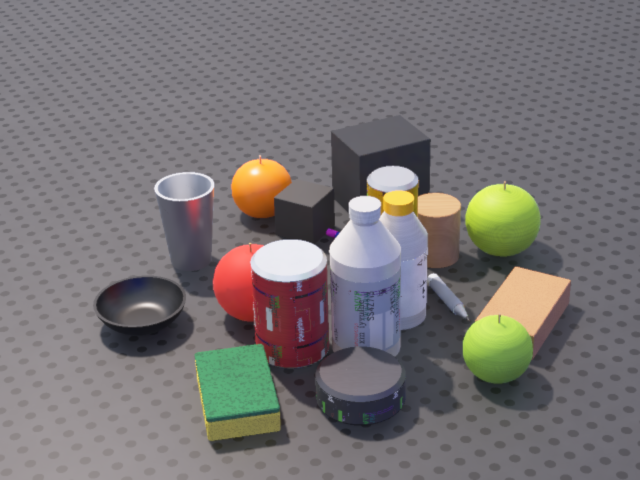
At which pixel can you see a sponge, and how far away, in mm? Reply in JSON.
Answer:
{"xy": [237, 392], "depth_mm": 1163}

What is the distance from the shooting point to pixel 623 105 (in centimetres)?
174.3

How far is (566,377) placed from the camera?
1215 mm

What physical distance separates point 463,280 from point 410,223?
15.3 centimetres

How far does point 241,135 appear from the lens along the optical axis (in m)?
1.69

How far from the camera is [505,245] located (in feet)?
4.50

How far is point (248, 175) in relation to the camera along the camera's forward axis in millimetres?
1463

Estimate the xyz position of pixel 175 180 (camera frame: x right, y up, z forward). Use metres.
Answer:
(-0.161, 0.066, 1.397)

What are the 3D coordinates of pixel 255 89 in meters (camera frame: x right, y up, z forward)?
(-0.094, 0.219, 1.824)

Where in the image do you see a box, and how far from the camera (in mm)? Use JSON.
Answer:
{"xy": [375, 153], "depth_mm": 1439}

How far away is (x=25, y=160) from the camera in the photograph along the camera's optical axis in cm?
164.7

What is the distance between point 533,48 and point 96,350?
37.42 inches

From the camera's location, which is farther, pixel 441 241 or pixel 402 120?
pixel 402 120

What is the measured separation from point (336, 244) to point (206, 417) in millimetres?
208

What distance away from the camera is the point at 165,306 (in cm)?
133.0

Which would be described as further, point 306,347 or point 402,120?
point 402,120

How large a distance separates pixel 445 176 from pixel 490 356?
1.459 ft

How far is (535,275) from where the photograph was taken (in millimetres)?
1318

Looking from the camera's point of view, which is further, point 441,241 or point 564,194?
point 564,194
